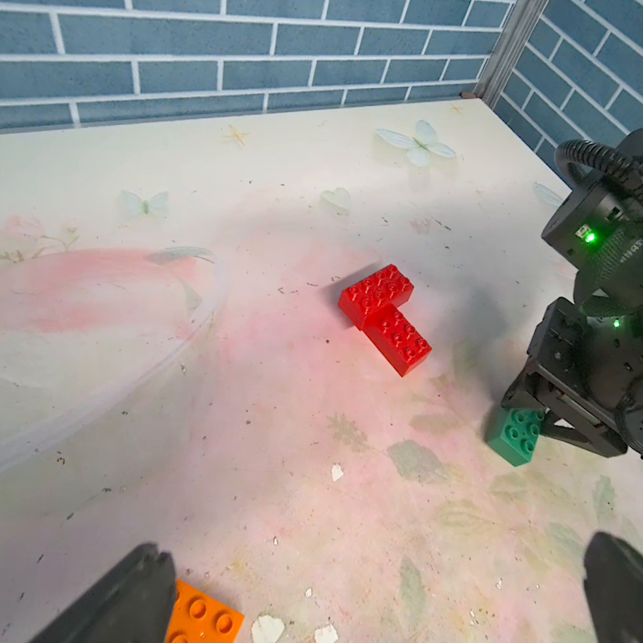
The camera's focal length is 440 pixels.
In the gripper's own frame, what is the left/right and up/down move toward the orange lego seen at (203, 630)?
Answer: 92 mm to the left, 163 mm down
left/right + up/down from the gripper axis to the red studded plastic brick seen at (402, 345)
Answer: 21 mm to the right, 116 mm down
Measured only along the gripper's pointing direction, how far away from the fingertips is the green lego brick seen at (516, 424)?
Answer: 212 mm
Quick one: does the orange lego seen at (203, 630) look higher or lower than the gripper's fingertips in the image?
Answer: lower
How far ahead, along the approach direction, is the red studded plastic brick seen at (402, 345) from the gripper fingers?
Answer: 256 mm
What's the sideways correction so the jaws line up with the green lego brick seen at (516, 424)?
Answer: 112 mm to the right
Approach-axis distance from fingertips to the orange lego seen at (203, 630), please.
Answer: 70 mm
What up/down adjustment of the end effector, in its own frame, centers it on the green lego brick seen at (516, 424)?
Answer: 158 mm down
